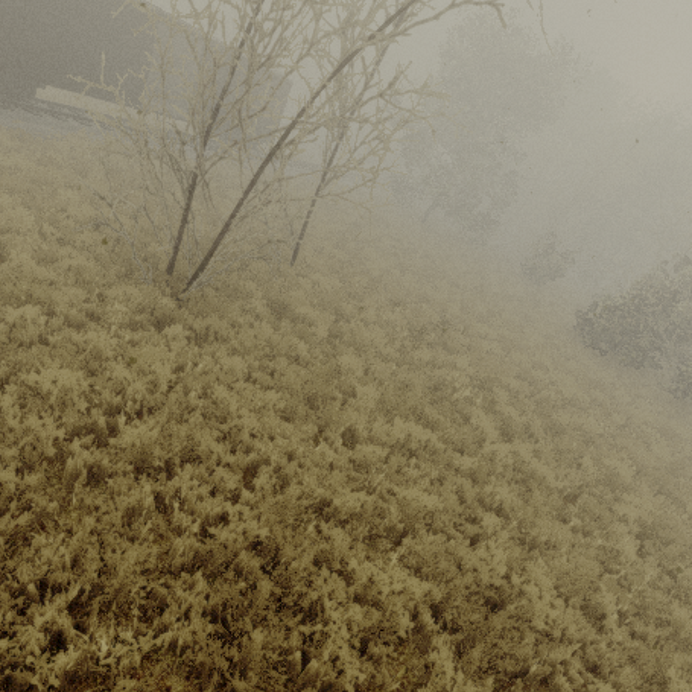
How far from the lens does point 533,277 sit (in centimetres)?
3066

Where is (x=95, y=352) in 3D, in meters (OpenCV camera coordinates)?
(-3.65, 0.09, 6.97)

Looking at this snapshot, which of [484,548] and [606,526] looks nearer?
[484,548]

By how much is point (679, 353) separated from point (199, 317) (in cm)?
1803

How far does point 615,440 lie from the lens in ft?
42.8

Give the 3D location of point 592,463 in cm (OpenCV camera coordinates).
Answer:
(505, 241, 1012)

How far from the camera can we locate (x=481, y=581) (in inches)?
238

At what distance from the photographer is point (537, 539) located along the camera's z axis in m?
7.50

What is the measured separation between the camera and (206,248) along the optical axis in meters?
12.4

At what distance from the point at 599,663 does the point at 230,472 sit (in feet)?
16.6

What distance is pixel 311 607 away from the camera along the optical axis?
512cm

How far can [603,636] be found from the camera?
20.5ft

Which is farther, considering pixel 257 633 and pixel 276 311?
pixel 276 311

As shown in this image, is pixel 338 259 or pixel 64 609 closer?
pixel 64 609

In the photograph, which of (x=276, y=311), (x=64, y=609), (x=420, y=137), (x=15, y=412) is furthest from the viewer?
(x=420, y=137)

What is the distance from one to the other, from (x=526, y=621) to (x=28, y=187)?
43.5 ft

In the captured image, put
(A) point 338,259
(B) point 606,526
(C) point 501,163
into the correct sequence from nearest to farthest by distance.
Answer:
1. (B) point 606,526
2. (A) point 338,259
3. (C) point 501,163

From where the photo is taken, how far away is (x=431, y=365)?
11.9 metres

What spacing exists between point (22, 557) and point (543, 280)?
3059 centimetres

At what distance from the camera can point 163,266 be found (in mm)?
10411

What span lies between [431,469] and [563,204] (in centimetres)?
3274

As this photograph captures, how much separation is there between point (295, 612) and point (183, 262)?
8755 mm
